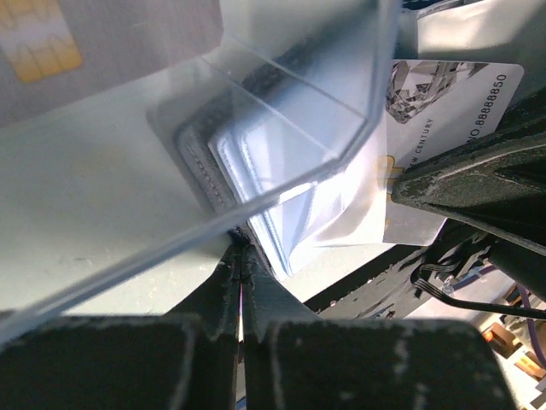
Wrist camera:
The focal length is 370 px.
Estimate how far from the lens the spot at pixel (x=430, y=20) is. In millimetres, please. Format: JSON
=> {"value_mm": 122}
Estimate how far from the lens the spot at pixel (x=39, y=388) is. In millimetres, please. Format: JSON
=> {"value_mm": 29}
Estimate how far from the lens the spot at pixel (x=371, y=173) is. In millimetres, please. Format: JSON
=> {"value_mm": 148}
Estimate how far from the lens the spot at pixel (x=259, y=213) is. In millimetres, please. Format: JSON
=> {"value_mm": 130}
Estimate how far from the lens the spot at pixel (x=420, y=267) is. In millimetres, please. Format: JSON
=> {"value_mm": 290}
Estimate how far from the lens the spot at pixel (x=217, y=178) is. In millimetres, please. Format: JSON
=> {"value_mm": 117}
